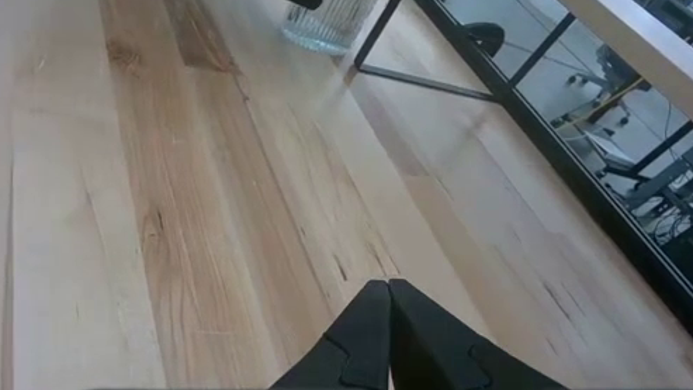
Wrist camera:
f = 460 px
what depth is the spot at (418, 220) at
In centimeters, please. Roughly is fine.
Measured from the camera, the spot at (418, 220) is 29 cm away.
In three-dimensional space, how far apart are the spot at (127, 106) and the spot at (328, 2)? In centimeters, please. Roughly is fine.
The distance of the spot at (127, 106) from the spot at (328, 2) is about 19 cm.
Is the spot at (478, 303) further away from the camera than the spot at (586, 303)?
no
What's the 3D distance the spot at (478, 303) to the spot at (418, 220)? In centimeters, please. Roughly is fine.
The estimated distance from the spot at (418, 220) to the spot at (478, 303) is 6 cm.
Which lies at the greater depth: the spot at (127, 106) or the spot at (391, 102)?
Of the spot at (127, 106) and the spot at (391, 102), the camera is farther from the spot at (391, 102).
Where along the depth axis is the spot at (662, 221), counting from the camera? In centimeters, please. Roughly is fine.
The camera's distance to the spot at (662, 221) comes out to 276 cm.
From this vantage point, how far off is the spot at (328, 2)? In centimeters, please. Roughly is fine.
Looking through the camera, the spot at (328, 2) is about 36 cm away.
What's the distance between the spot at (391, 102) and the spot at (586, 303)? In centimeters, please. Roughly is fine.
A straight line from the spot at (391, 102) to the spot at (586, 303) would be 22 cm long.
